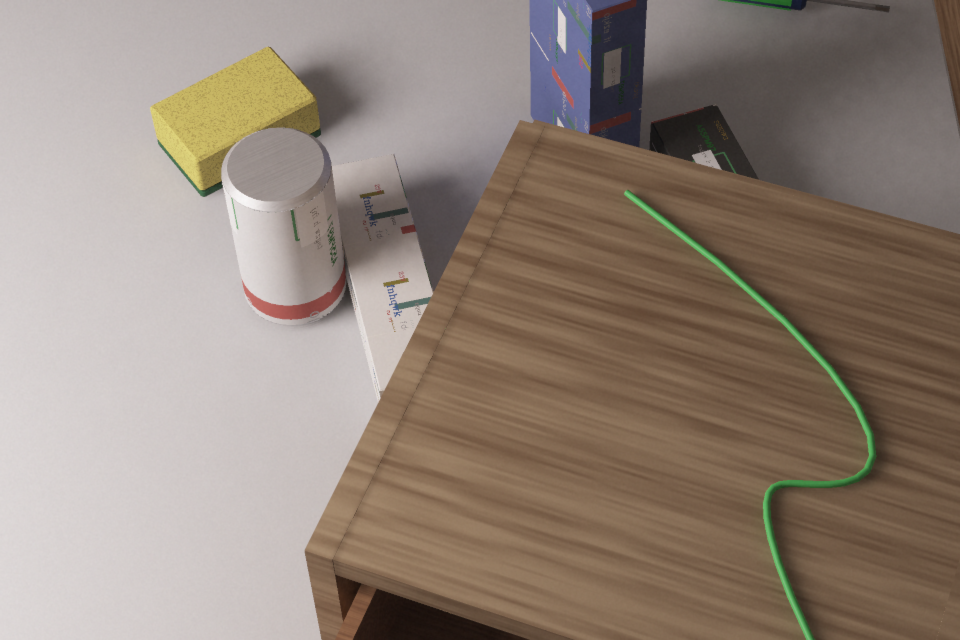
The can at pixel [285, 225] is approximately 0.06 m in width.
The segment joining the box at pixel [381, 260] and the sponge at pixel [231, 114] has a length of 0.16 m.
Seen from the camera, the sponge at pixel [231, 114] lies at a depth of 1.35 m.
